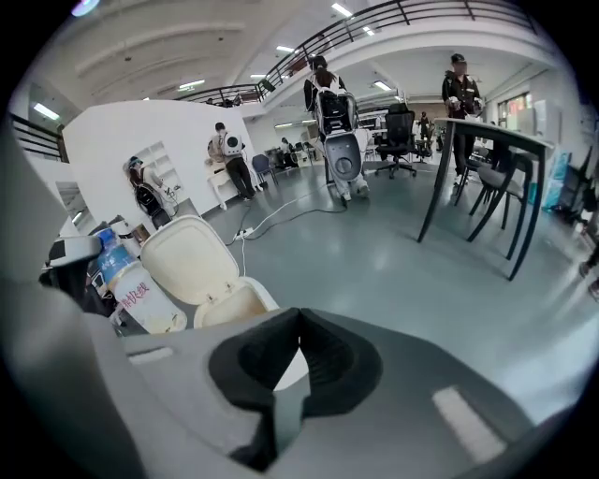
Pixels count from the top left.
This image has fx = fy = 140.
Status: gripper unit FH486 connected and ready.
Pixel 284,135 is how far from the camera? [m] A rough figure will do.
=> 6.1 m
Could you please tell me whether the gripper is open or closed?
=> The gripper looks nearly closed, with its black fingers meeting at the far end and a gap between them nearer the camera.
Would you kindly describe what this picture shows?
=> A fisheye view over a black-fingered gripper shows a large indoor room with a grey-green floor, several people wearing or handling equipment, a dark-legged table with chairs, and a cream bin with its lid raised.
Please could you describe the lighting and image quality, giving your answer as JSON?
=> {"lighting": "bright indoor ceiling lights", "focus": "somewhat soft", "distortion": "strong fisheye curvature", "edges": "dark corners"}
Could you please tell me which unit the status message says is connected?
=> Gripper unit FH486.
